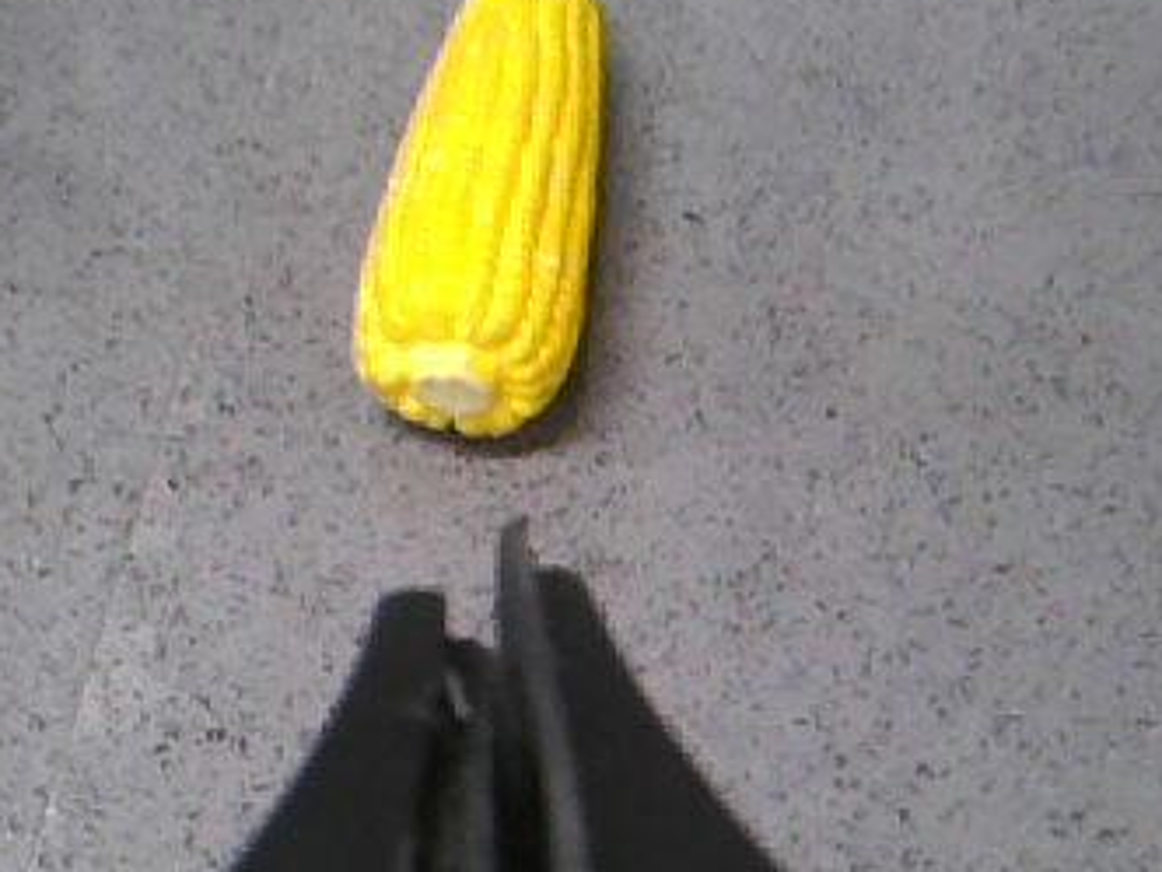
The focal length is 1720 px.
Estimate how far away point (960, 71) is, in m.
0.495
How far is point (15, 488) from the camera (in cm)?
39.0
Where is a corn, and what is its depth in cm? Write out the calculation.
Pixel: (477, 257)
Endpoints: (393, 166), (593, 200)
Apparent size = √((593 - 393)² + (200 - 166)²) = 203 px
Real size ≈ 4.8 cm
Depth = focal length × real size / apparent size = 1720 × 4.8 / 203 = 40.7 cm
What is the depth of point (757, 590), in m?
0.363
